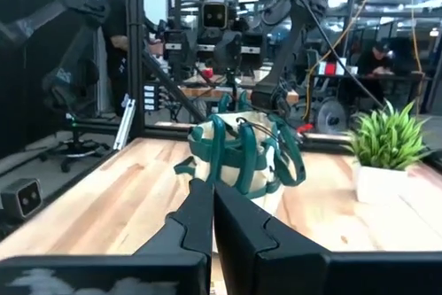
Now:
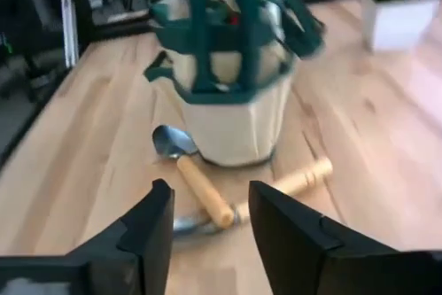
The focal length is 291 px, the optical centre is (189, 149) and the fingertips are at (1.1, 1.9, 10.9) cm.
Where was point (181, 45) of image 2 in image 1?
[204, 155]
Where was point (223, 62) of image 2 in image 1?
[228, 172]
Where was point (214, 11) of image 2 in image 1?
[233, 140]
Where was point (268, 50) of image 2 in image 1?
[260, 172]
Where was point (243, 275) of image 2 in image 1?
out of view
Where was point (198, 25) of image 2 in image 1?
[217, 146]
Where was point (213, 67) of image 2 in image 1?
[222, 174]
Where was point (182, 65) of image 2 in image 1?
[202, 168]
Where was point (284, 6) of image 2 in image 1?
[279, 149]
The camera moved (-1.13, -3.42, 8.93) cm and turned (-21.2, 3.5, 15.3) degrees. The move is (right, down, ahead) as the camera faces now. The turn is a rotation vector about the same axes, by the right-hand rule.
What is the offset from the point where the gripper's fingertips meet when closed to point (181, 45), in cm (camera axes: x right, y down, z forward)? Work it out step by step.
In image 1: (204, 155)
Lens distortion: small
With the camera's turn undone = (204, 155) rotated by (21.2, -3.5, -15.3) degrees = (173, 42)
Disparity in x = 173 - 181 = -8 px, too small to triangulate
Depth ~ 20.8 cm
Right of the camera = (x - centre x) * depth / focal length = (181 - 189) * 20.8 / 291 = -0.6 cm
Down from the camera = (y - centre y) * depth / focal length = (45 - 149) * 20.8 / 291 = -7.4 cm
From the fingertips = (right, down, depth) - fingertips = (-0.6, -7.4, 20.8) - (1.1, 1.9, 10.9) = (-1.7, -9.3, 9.9) cm
Is that point where the fingertips would close? no
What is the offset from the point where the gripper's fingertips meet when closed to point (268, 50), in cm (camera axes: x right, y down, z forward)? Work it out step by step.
In image 1: (260, 172)
Lens distortion: small
With the camera's turn undone = (260, 172) rotated by (21.2, -3.5, -15.3) degrees = (233, 45)
Disparity in x = 233 - 268 = -35 px
Pixels from centre = 233 - 189 = 44 px
Depth = (focal length * move right - pixels from centre * move ahead) / disparity = (291 * (-1.13) - 44 * 8.93) / (-35) = (-328.83 - 392.92) / (-35) = -721.75 / (-35) = 20.6 cm
Right of the camera = (x - centre x) * depth / focal length = (268 - 189) * 20.6 / 291 = 5.6 cm
Down from the camera = (y - centre y) * depth / focal length = (50 - 149) * 20.6 / 291 = -7.0 cm
From the fingertips = (right, down, depth) - fingertips = (5.6, -7.0, 20.6) - (1.1, 1.9, 10.9) = (4.5, -8.9, 9.7) cm
Is that point where the fingertips would close? no
